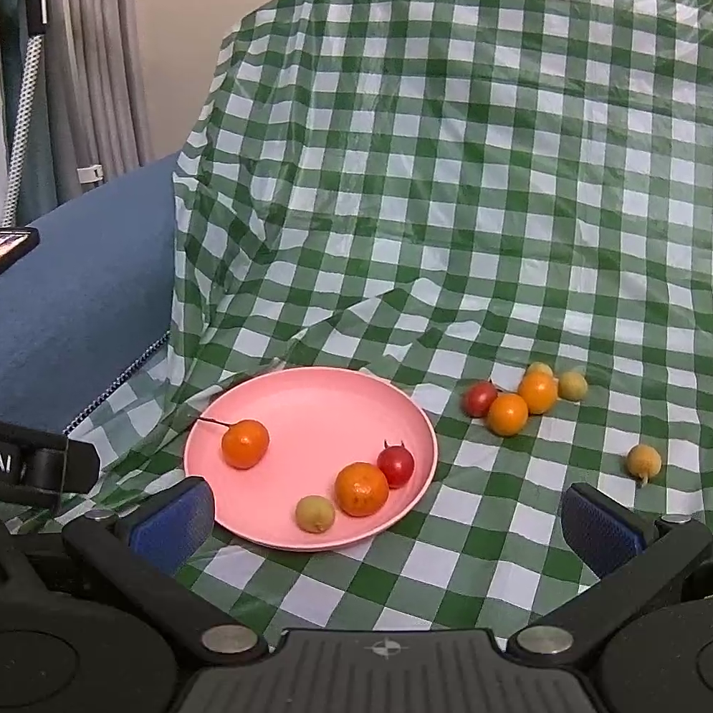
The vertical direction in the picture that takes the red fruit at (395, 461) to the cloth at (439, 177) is up.
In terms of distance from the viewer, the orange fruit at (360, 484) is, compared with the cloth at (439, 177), closer.
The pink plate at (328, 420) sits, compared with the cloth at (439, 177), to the left in the photo.
